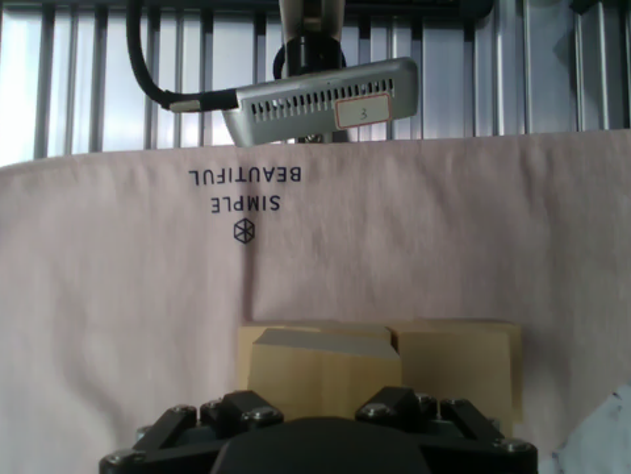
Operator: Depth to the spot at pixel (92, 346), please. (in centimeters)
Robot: 42.9
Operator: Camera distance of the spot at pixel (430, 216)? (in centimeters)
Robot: 43.6
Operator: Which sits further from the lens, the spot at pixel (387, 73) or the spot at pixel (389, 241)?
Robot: spot at pixel (389, 241)
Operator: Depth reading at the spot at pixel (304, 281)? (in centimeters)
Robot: 43.4
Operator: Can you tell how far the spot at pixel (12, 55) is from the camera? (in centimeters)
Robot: 45.0
